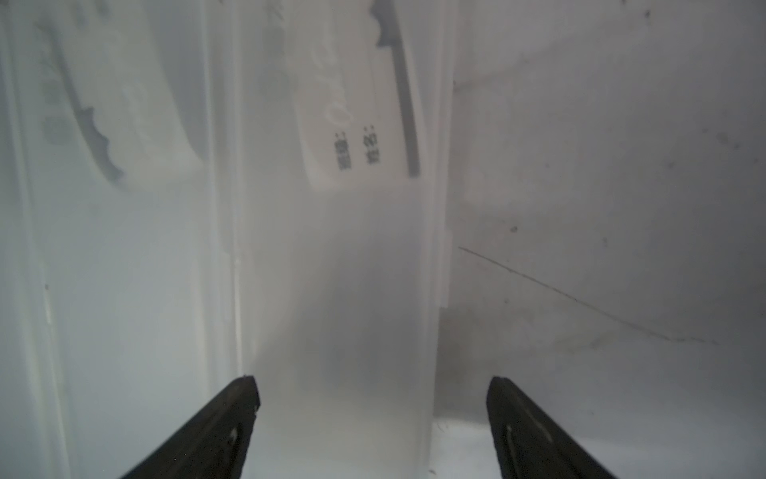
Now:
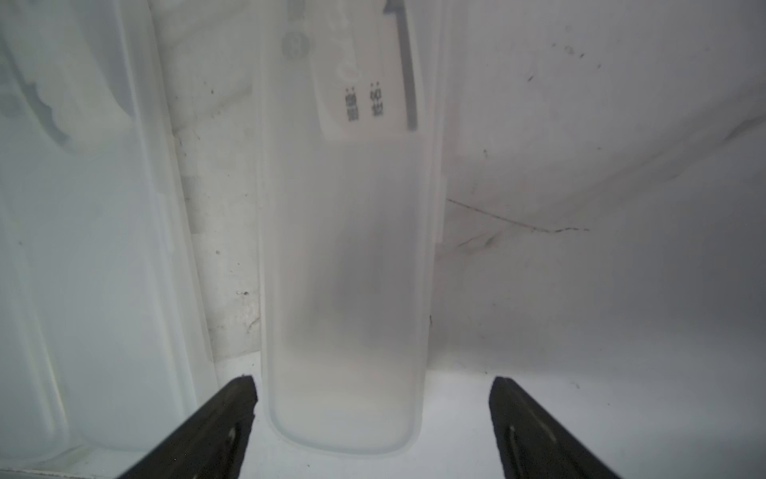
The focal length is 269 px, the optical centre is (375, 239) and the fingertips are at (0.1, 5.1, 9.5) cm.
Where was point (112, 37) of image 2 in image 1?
[193, 67]
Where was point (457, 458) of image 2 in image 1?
out of view
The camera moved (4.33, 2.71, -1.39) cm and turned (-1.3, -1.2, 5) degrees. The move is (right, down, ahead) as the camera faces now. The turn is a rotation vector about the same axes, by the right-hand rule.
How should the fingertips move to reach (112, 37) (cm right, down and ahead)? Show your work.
Same point in image 1: (193, 67)
Lens distortion: small
Without the rotation = (193, 67) rotated by (1.3, 1.2, -5) degrees = (184, 77)
Disparity in x = 184 - 112 = 72 px
Pixels from centre = 184 - 375 = -191 px
Depth = (focal length × move right - pixels from centre × move ahead) / disparity = (269 × 4.33 - (-191) × (-1.39)) / 72 = (1164.77 - 265.49) / 72 = 899.28 / 72 = 12.5 cm
Right of the camera ≈ -12.3 cm
Down from the camera ≈ -8.8 cm
From the fingertips = (right, down, depth) - fingertips = (-12.3, -8.8, 12.5) - (0.1, 5.1, 9.5) = (-12.4, -13.9, 3.0) cm
Is that point where the fingertips would close? no
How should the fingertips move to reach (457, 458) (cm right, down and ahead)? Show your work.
Same point in image 1: out of view, so can't triangulate
Depth ≈ 13.9 cm
Right of the camera ≈ 4.3 cm
Down from the camera ≈ 10.6 cm
From the fingertips = (right, down, depth) - fingertips = (4.3, 10.6, 13.9) - (0.1, 5.1, 9.5) = (4.2, 5.5, 4.4) cm
Is that point where the fingertips would close? no
